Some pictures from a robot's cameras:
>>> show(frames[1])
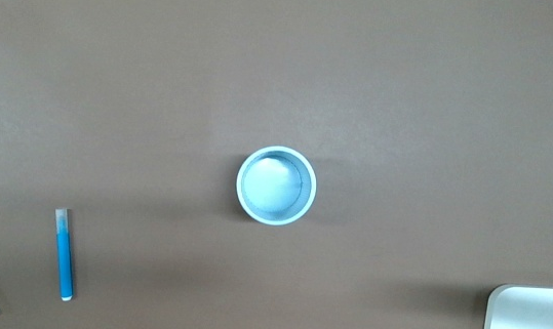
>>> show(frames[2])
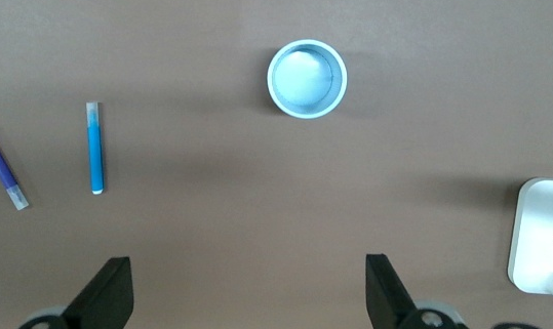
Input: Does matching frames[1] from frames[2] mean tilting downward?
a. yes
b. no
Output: b
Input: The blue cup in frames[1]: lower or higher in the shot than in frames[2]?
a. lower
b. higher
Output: a
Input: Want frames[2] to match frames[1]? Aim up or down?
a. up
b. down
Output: a
